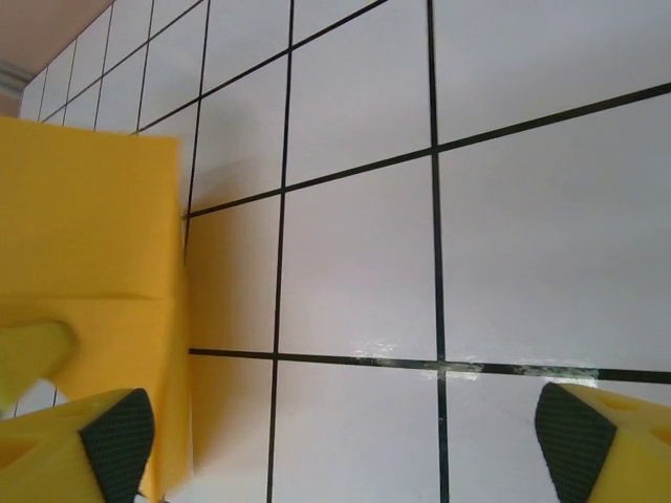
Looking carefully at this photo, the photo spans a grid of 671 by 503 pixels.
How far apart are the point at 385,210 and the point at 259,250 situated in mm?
91

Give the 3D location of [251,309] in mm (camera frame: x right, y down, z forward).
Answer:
(-52, 33, 256)

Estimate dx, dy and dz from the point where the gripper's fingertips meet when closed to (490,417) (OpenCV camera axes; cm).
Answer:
(5.9, 3.0, 7.0)

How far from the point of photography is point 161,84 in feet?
1.25

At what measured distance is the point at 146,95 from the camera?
0.40 meters

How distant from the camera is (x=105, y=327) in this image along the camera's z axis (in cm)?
20.5

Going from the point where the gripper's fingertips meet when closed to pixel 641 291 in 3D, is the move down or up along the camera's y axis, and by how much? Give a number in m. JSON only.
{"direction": "up", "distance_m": 0.022}

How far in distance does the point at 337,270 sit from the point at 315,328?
33mm

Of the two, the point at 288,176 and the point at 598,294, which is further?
the point at 288,176

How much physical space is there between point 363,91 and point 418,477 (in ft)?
0.64

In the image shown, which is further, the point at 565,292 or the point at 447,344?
the point at 447,344

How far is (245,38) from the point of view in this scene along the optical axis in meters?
0.31

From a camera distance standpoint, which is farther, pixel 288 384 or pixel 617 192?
pixel 288 384

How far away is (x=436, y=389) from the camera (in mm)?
178

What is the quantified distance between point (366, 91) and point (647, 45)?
0.414 ft

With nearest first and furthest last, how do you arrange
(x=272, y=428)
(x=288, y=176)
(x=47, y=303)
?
1. (x=47, y=303)
2. (x=272, y=428)
3. (x=288, y=176)

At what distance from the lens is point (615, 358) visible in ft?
0.47

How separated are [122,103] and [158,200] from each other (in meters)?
0.27

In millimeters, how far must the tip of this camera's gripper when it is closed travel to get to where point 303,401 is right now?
135

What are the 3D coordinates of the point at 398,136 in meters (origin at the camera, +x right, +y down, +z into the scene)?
(0.033, -0.061, 0.212)

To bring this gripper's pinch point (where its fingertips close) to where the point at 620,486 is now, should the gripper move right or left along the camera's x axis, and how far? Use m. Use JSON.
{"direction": "right", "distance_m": 0.045}

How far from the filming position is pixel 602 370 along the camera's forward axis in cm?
14.4

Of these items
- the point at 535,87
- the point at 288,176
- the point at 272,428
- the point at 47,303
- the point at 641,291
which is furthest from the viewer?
the point at 288,176

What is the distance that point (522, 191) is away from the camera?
0.560 ft

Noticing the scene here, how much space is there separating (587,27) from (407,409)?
0.18 meters

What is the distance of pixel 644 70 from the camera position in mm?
152

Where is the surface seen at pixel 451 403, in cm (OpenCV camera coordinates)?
(4.9, 6.2, 17.3)
